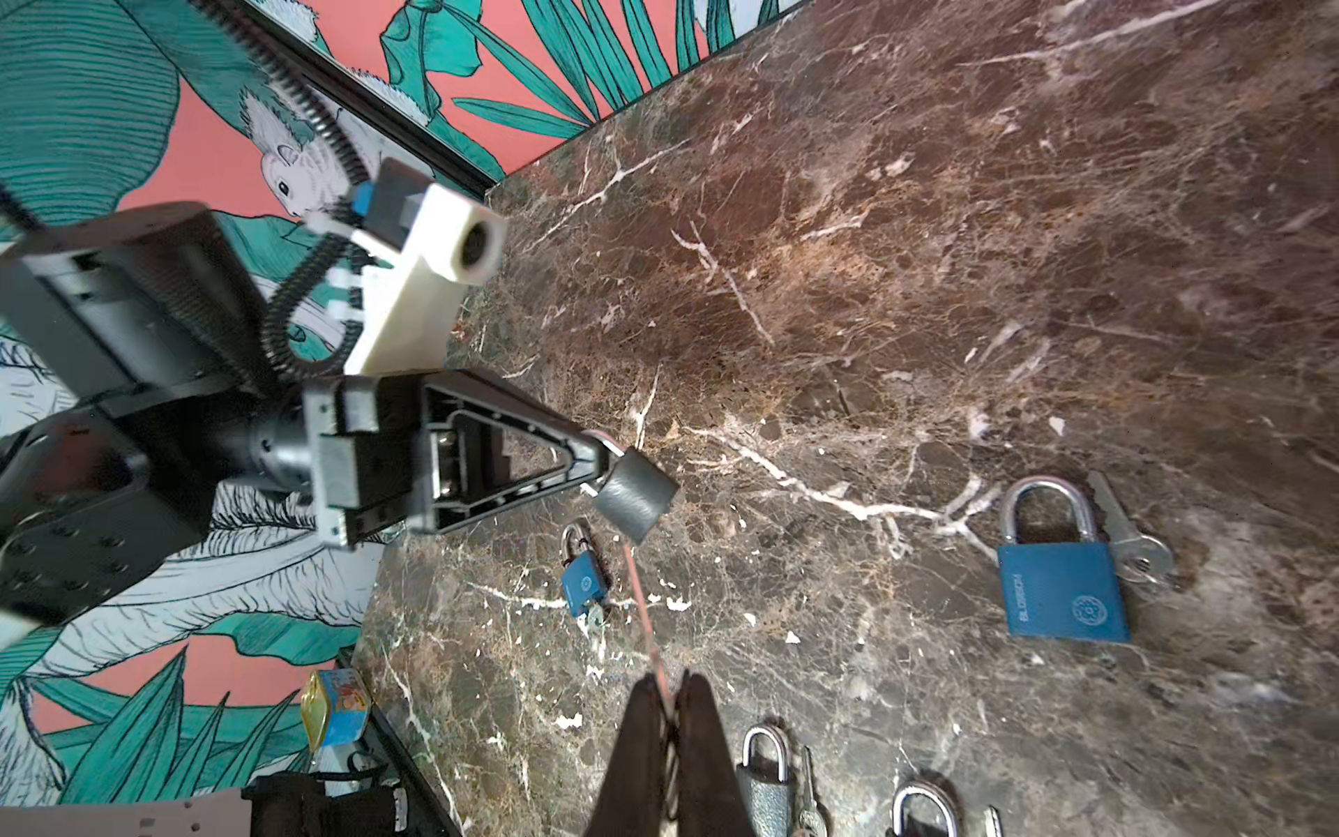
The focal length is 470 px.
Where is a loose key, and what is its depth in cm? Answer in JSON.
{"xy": [1130, 543], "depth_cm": 18.5}
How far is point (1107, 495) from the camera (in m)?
0.19
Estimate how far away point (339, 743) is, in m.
0.57
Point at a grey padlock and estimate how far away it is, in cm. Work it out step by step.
Position in the image: (637, 500)
Opposite edges: (599, 511), (646, 457)
Size in the image = √((646 − 599)² + (511 − 457)²) = 72 px
Real size ≈ 3.0 cm
Depth = focal length × real size ÷ size in the image = 470 × 3.0 ÷ 72 = 19.6 cm
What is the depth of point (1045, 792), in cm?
18.6
